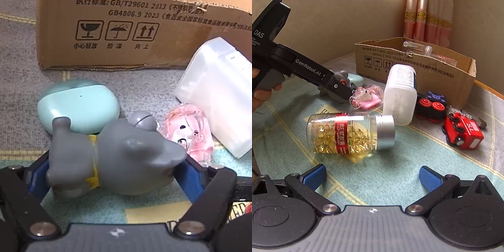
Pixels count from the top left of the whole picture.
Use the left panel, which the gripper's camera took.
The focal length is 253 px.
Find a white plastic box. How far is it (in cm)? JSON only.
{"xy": [232, 98], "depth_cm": 17.4}
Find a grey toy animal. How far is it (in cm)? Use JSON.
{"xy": [120, 159], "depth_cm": 12.1}
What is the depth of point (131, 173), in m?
0.121
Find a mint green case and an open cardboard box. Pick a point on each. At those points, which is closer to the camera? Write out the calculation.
Mint green case: at (79, 104), depth ≈ 17.1 cm
Open cardboard box: at (154, 30), depth ≈ 20.8 cm
Compare the depths: 17.1 < 20.8
Closer to the camera: mint green case
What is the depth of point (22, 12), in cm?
25.4
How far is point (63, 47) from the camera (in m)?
0.197
